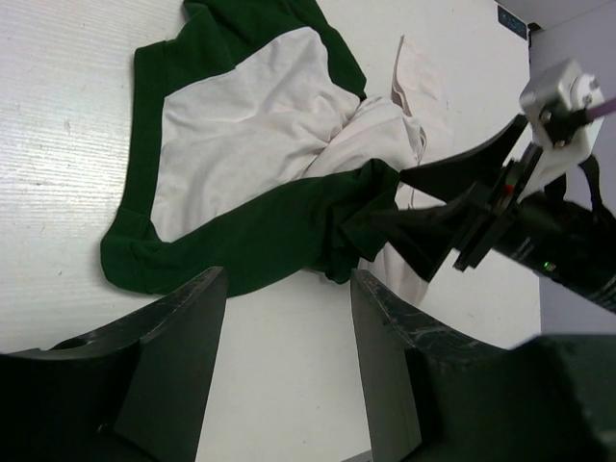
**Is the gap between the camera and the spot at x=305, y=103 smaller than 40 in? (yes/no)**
yes

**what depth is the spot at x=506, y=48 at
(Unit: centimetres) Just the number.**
69.7

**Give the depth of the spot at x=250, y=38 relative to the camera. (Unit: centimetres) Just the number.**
37.4

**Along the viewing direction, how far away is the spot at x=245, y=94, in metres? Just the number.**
0.380

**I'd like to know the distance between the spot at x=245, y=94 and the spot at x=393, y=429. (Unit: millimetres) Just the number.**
359

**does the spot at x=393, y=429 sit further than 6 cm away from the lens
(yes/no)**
yes

